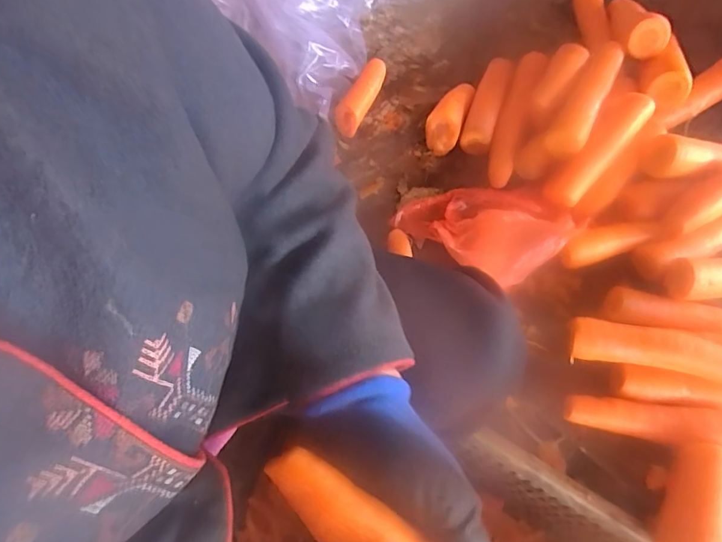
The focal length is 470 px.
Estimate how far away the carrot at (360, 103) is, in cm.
63.9
